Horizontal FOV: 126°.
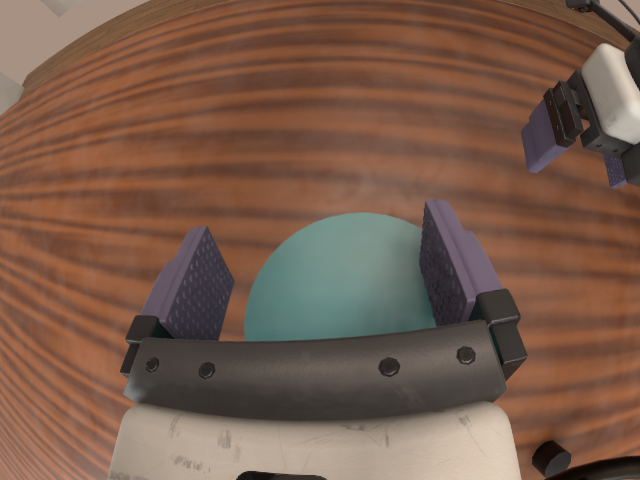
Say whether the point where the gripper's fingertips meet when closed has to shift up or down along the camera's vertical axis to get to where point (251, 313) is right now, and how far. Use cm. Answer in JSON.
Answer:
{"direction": "down", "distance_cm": 3.6}

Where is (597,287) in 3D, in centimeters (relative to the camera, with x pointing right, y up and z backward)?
(29.7, -5.1, -20.9)

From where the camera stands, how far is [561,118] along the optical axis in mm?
131

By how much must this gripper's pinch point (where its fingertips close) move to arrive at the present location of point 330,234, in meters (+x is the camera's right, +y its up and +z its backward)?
(0.006, 0.005, -0.016)

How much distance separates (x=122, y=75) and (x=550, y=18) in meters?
0.723

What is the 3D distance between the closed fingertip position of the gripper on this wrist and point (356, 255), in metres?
0.023

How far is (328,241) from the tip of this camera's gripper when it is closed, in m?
0.016

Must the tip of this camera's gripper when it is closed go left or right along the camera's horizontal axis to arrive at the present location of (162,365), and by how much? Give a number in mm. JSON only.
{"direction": "left", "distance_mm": 41}

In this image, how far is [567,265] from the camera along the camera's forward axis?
22.0 centimetres

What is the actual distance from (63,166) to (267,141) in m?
0.383

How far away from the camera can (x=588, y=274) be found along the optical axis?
21.4 centimetres

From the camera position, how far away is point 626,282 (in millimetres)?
201

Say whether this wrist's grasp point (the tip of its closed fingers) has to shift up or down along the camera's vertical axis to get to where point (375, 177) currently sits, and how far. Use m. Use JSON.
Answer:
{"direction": "up", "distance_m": 0.061}

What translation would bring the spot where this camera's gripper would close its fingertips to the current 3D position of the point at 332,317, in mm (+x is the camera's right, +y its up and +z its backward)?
(7, -36, -9)

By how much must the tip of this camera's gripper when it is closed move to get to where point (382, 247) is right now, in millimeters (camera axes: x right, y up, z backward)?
(32, -1, -11)

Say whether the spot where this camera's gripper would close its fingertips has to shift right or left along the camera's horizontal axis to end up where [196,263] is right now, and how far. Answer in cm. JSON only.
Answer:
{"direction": "left", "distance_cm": 4.9}

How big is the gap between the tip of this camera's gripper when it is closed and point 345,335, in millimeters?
47

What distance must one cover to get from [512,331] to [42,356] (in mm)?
580

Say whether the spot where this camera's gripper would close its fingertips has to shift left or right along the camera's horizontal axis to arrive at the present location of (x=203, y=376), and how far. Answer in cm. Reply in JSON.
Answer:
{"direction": "left", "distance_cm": 2.7}

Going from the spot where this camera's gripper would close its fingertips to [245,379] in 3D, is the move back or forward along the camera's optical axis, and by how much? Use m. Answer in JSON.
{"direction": "back", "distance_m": 0.071}
